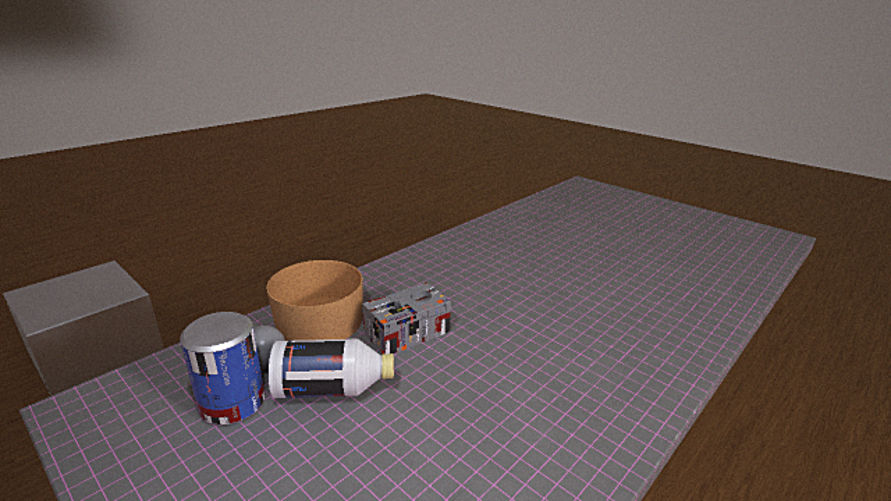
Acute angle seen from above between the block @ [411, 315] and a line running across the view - 35 deg
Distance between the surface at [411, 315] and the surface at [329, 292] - 0.189 metres
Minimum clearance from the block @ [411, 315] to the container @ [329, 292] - 0.011 metres
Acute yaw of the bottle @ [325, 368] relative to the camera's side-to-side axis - 4 deg
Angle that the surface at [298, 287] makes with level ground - 86 deg
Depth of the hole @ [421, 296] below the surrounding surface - 0.009 metres
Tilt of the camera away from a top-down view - 63 deg
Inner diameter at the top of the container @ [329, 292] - 0.132 metres
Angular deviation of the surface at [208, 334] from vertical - 90 deg
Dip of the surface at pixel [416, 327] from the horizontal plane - 90 deg
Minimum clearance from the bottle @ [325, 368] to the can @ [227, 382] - 0.013 metres
